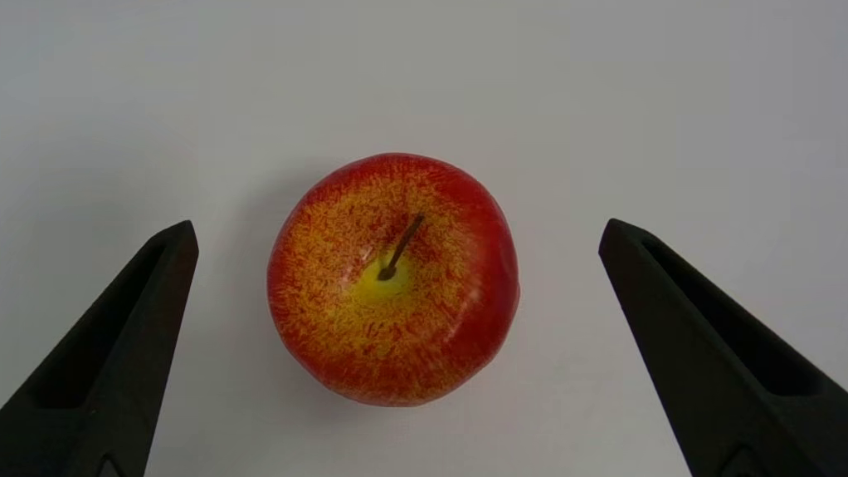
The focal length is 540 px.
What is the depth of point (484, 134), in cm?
23.7
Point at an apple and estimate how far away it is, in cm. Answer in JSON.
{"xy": [392, 282], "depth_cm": 15.3}
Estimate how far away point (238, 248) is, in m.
0.226
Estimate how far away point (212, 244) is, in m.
0.226
